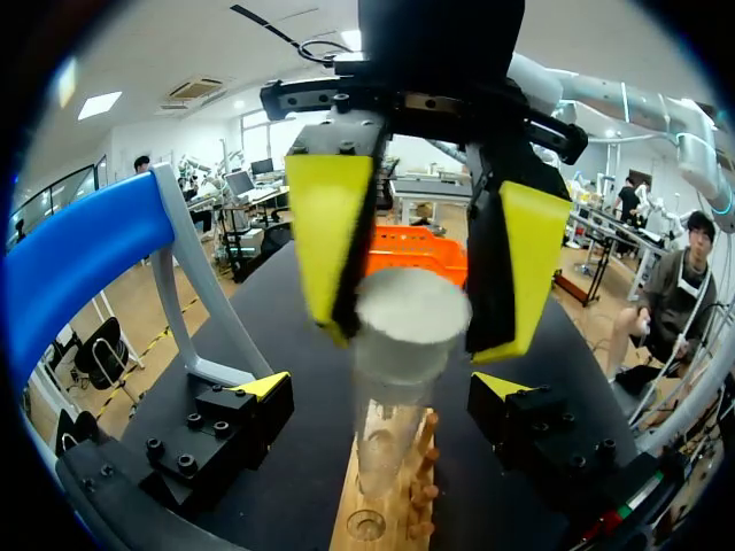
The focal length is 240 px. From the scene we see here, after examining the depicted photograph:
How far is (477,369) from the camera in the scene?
0.30m

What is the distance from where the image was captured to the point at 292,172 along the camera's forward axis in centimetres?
7.4

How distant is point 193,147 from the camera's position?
3.28m

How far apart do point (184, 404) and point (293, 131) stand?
5845 mm

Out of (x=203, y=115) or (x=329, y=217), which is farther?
(x=203, y=115)

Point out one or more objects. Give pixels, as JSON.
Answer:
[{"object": "white stopper", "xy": [410, 318]}, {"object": "clear test tube", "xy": [381, 454]}]

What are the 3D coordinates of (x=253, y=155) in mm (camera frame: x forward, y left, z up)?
(4747, 3076, 3217)

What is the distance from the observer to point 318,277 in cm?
6.8

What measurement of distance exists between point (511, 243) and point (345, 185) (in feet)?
0.19

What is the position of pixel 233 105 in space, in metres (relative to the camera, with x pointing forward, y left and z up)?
(3.240, 2.965, 3.716)

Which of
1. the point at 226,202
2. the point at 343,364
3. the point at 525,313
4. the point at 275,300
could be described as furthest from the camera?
the point at 226,202

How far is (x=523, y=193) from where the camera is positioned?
7.3 cm

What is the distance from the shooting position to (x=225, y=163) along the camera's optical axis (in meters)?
2.21

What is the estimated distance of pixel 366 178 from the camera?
7.3 cm

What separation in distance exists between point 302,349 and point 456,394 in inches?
8.47

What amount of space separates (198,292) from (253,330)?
7.67 inches

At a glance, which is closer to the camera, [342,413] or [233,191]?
[342,413]

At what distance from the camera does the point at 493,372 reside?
28.8cm
